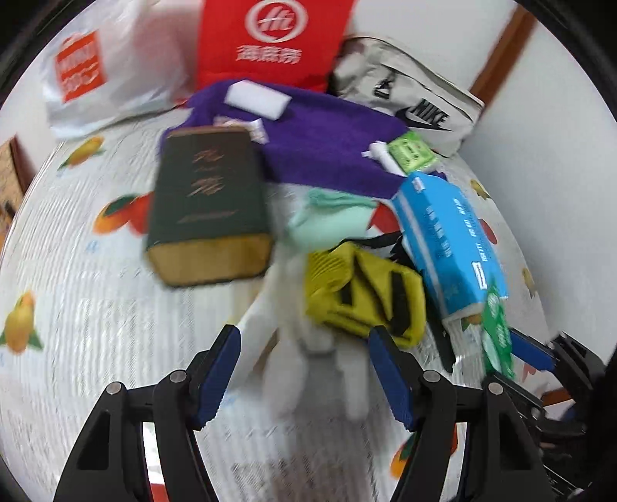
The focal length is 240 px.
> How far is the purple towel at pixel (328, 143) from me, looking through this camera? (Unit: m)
0.294 meters
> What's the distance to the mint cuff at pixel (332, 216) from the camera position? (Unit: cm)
18.2 centimeters
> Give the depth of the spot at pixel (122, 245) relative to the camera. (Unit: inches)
6.3 inches
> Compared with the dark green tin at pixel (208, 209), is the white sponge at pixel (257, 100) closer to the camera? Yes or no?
No
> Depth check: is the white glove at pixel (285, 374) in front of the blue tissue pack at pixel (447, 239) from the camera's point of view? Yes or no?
Yes
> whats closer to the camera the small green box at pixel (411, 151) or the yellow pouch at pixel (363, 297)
The yellow pouch
